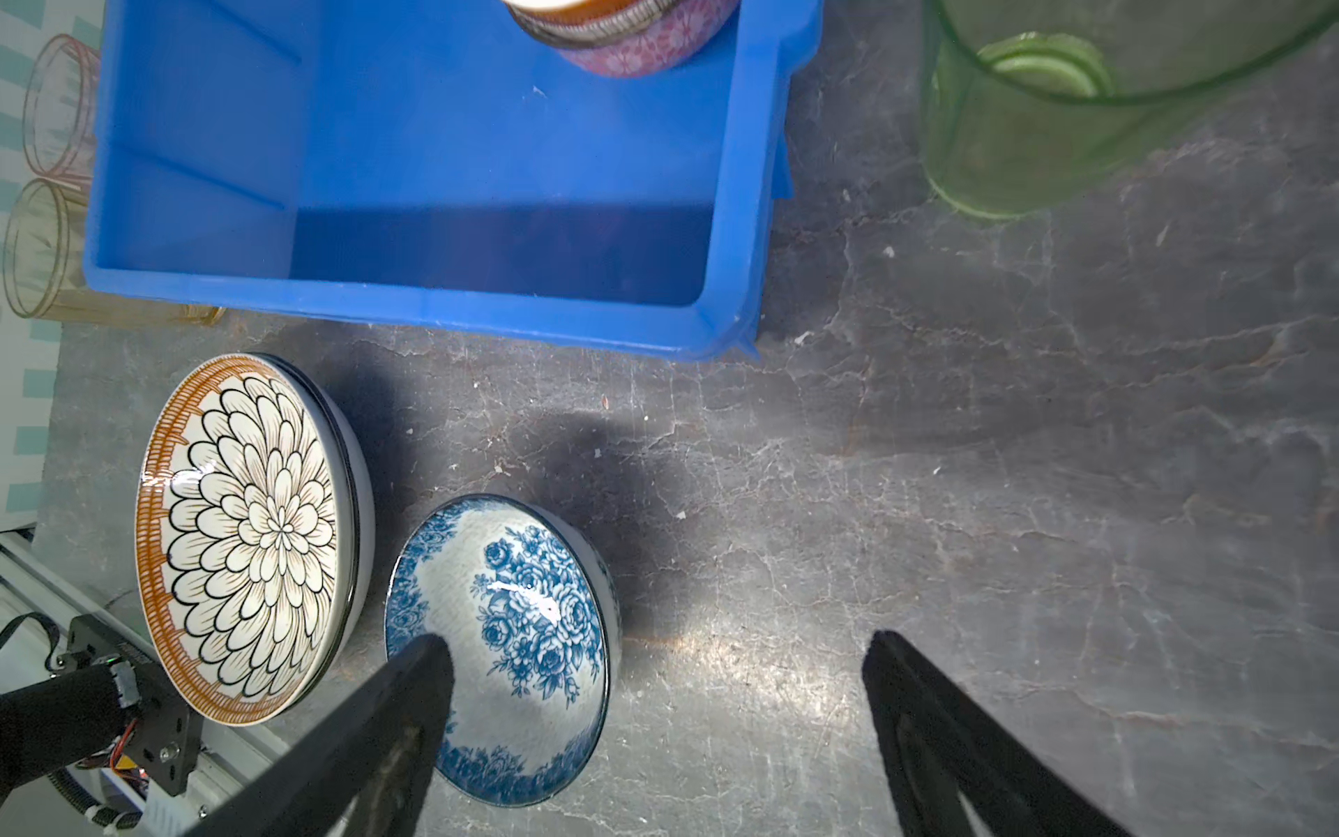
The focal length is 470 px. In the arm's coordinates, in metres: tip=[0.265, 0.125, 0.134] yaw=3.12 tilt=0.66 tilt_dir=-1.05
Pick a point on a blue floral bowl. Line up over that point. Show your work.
Blue floral bowl: pixel (499, 579)
Where the gripper would land: (758, 544)
Gap right in the picture: about -0.131 m
Gap up in the picture: about -0.023 m
Picture right, in the arm's axes = (cos(yaw), sin(yaw)) = (cos(3.12), sin(3.12)) = (-1.000, 0.022)
Picture up, in the arm's axes = (-sin(yaw), cos(yaw)) = (-0.022, -1.000)
Move = gap right * picture right + gap up * picture up = -0.131 * (-1.000, 0.022) + (-0.023) * (-0.022, -1.000) = (0.132, 0.020) m
New position = tip + move = (0.265, 0.125) + (0.132, 0.020) = (0.397, 0.145) m
Length of the move = sqrt(0.132^2 + 0.020^2) = 0.134 m
Lined up before the move (within 0.02 m)? 0.134 >= 0.02, so no
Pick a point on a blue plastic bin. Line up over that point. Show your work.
Blue plastic bin: pixel (365, 161)
Where the gripper would land: (758, 544)
Gap right in the picture: about -0.249 m
Gap up in the picture: about 0.216 m
Picture right, in the arm's axes = (cos(yaw), sin(yaw)) = (cos(3.12), sin(3.12)) = (-1.000, 0.022)
Picture up, in the arm's axes = (-sin(yaw), cos(yaw)) = (-0.022, -1.000)
Move = gap right * picture right + gap up * picture up = -0.249 * (-1.000, 0.022) + 0.216 * (-0.022, -1.000) = (0.244, -0.221) m
New position = tip + move = (0.265, 0.125) + (0.244, -0.221) = (0.509, -0.096) m
Length of the move = sqrt(0.244^2 + (-0.221)^2) = 0.329 m
Lined up before the move (within 0.02 m)? 0.329 >= 0.02, so no
